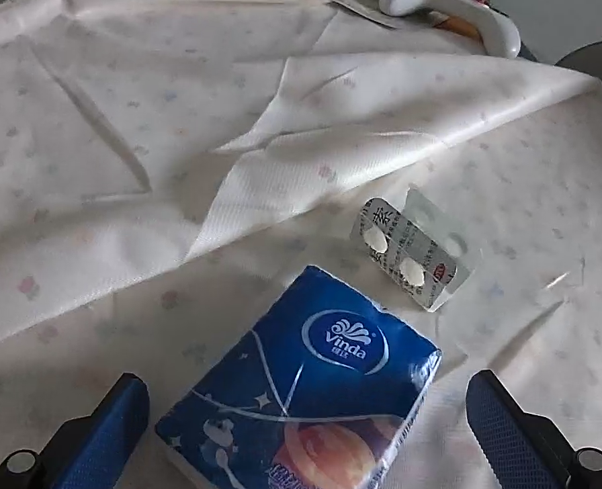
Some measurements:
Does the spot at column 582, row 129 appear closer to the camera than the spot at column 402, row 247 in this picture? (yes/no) No
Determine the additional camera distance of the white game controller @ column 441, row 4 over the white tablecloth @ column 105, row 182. Approximately 20cm
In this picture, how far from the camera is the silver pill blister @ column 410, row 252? Approximately 14cm
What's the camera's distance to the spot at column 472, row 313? Approximately 15cm
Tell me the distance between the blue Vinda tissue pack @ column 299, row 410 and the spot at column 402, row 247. Approximately 7cm
